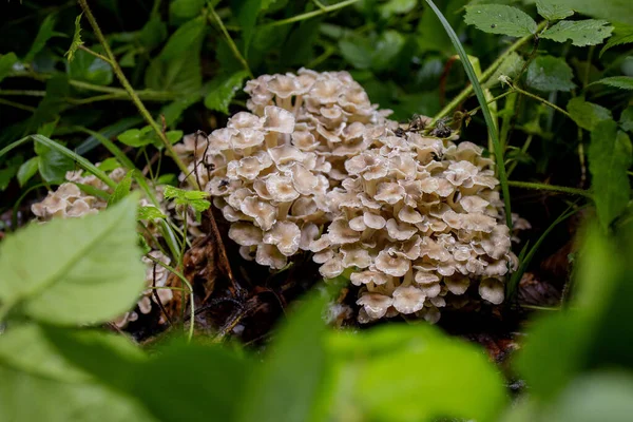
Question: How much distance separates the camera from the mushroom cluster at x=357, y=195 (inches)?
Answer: It's 28 in away.

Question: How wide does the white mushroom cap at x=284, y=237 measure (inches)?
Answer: Just about 1 in.

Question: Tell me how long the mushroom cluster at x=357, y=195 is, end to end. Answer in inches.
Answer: I'd say 12 in.

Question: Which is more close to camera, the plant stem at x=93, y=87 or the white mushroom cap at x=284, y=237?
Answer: That's the white mushroom cap.

